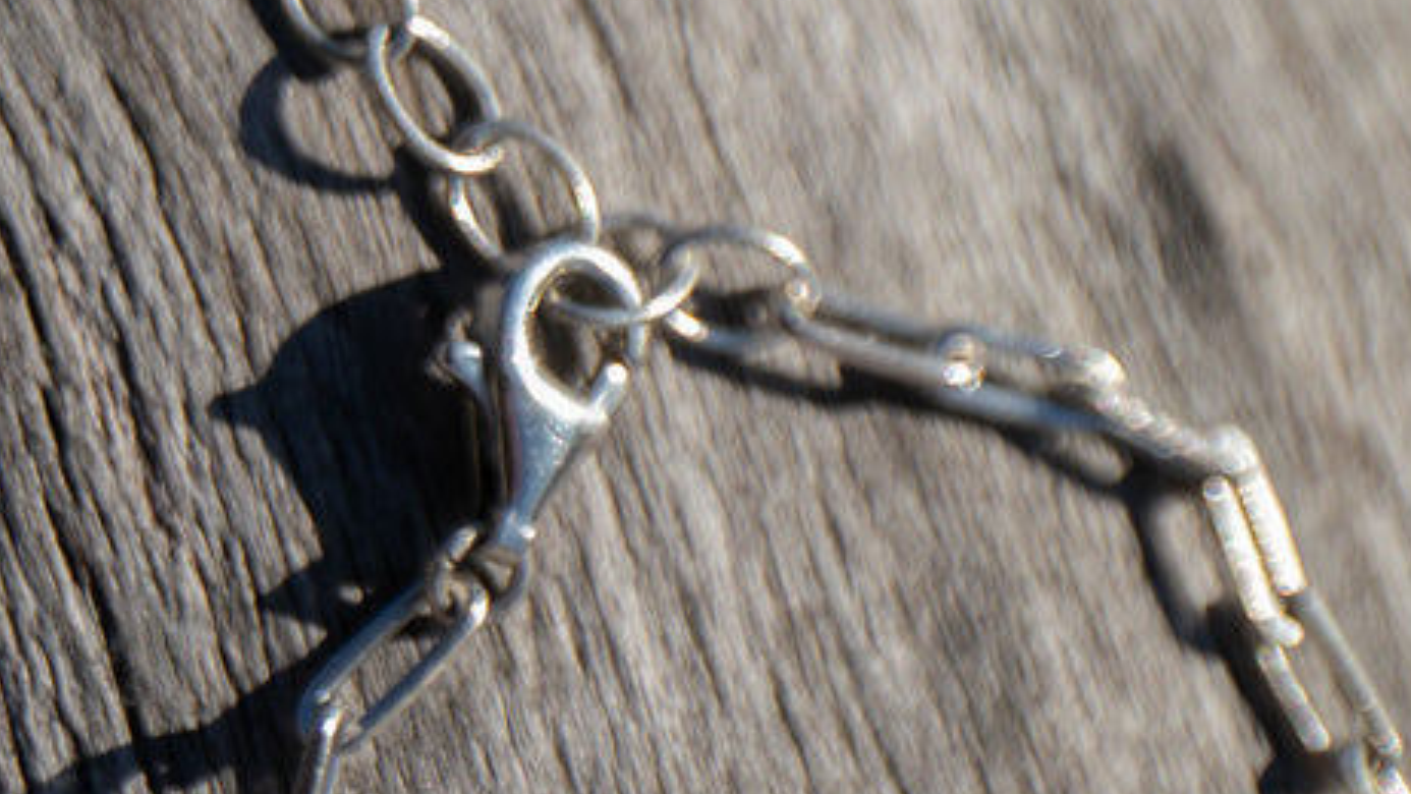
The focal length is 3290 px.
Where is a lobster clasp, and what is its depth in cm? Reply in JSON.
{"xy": [535, 386], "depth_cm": 10.0}
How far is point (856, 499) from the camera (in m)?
0.10
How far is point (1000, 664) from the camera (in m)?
0.10
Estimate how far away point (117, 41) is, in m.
0.10
